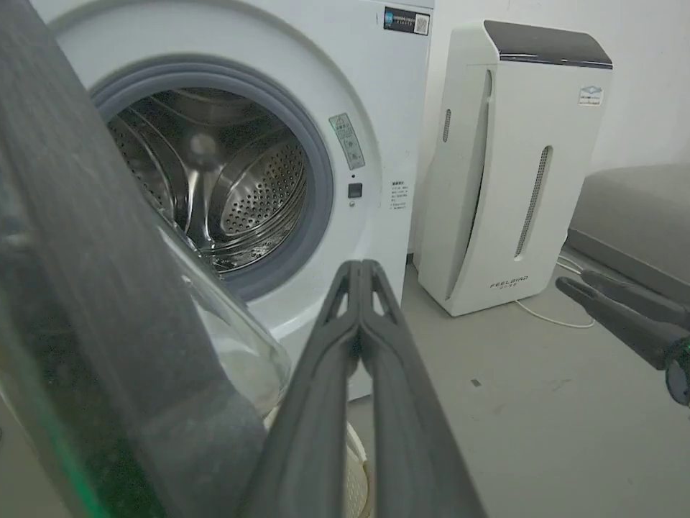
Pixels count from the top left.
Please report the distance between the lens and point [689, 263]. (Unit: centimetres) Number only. 97.6
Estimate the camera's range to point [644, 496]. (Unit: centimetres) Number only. 59.3
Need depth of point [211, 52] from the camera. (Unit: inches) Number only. 15.4
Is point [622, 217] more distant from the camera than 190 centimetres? Nope.
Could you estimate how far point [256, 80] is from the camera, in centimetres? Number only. 41.6
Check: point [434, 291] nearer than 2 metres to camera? Yep.
